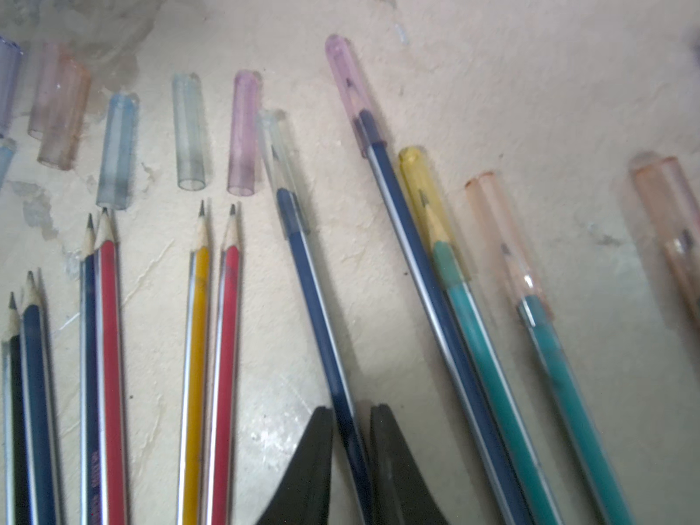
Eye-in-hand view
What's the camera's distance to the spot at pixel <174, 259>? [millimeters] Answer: 122 mm
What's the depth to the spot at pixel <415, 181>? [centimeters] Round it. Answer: 10 cm
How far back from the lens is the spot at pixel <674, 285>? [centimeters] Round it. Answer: 9 cm
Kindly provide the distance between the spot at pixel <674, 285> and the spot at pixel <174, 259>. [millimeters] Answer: 174 mm
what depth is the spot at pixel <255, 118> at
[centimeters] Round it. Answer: 12 cm
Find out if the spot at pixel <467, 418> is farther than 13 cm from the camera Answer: no
